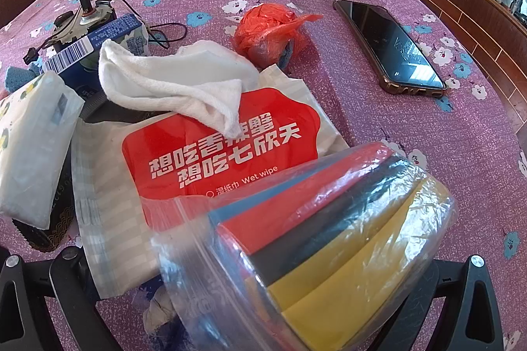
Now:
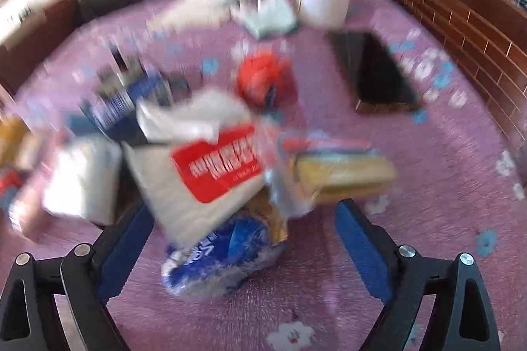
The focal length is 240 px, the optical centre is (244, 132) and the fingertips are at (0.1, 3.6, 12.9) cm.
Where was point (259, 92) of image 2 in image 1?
[272, 47]
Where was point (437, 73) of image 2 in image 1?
[456, 63]
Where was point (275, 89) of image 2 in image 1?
[291, 48]
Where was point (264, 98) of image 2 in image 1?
[279, 56]
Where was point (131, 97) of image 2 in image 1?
[93, 43]
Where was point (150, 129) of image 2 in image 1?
[114, 83]
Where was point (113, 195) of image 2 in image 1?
[57, 177]
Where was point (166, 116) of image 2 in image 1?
[140, 67]
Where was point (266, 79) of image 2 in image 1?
[281, 34]
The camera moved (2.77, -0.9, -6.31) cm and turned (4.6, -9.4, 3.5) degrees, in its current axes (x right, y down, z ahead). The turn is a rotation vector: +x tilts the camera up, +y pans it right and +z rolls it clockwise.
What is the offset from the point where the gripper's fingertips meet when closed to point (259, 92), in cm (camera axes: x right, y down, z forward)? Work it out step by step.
In image 1: (272, 47)
Lens distortion: small
Corrected for the turn = (272, 47) rotated by (-4.6, 9.4, -3.5) degrees = (307, 63)
Disparity in x = 307 - 259 = 48 px
Pixels from centre = 307 - 244 = 63 px
Depth = (focal length · move right - pixels from centre · move ahead) / disparity = (240 · 2.77 - 63 · (-6.31)) / 48 = (664.8 - (-397.53)) / 48 = 1062.33 / 48 = 22.1 cm
Right of the camera = (x - centre x) · depth / focal length = (259 - 244) · 22.1 / 240 = 1.4 cm
Down from the camera = (y - centre y) · depth / focal length = (92 - 132) · 22.1 / 240 = -3.7 cm
Offset = (right, down, depth) - fingertips = (1.4, -3.7, 22.1) - (0.1, 3.6, 12.9) = (1.3, -7.3, 9.2) cm
Between the fingers? no
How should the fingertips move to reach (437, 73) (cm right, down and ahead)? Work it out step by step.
In image 1: (456, 63)
Lens distortion: too large to triangulate
Depth by eye ≈ 20.3 cm
Right of the camera ≈ 22.0 cm
Down from the camera ≈ -6.8 cm
Offset = (right, down, depth) - fingertips = (22.0, -6.8, 20.3) - (0.1, 3.6, 12.9) = (21.9, -10.4, 7.4) cm
Between the fingers? no
